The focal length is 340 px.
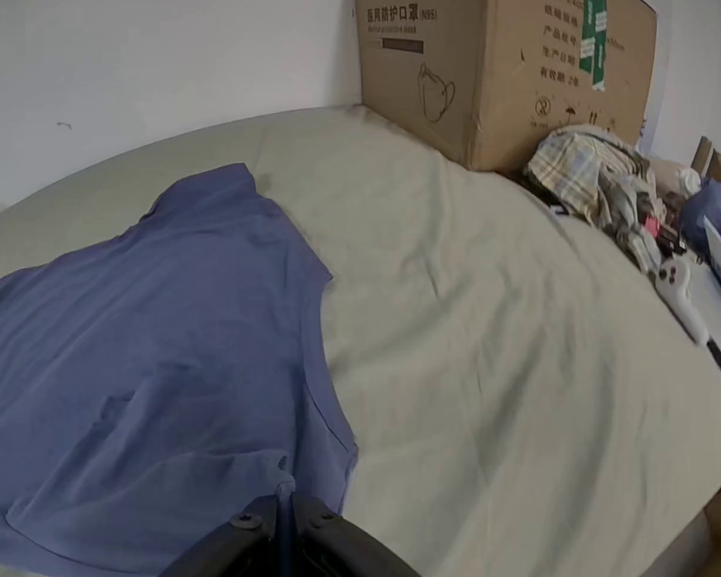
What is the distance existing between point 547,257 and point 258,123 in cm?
79.9

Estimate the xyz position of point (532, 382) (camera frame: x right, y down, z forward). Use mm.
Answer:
(151, 72, 262)

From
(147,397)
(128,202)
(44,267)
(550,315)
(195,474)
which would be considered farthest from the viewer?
(128,202)

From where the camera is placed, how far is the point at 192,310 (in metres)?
0.296

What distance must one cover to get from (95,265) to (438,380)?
0.434m

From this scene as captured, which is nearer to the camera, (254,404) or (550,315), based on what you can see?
(254,404)

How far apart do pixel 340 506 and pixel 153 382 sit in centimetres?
17.9

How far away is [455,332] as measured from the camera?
299 mm

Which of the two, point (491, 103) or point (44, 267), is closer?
point (44, 267)

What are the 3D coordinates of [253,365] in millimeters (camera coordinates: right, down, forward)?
(-85, 61, 255)

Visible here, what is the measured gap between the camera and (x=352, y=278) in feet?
1.133

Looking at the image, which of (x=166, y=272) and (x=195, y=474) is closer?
(x=195, y=474)

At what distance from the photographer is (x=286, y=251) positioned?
1.177 ft

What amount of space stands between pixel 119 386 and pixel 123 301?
4.43 inches

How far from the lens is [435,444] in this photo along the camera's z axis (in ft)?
0.721

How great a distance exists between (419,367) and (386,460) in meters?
0.084

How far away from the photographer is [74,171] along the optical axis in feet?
2.609

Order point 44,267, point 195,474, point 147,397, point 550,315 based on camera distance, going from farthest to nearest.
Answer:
point 44,267 > point 550,315 > point 147,397 > point 195,474

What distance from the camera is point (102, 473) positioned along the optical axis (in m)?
0.169

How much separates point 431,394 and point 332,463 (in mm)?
94

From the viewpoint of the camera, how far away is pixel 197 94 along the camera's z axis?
84.5cm

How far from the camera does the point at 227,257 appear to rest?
35.2 centimetres

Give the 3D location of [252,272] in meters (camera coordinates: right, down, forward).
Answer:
(-0.109, -0.018, 0.335)
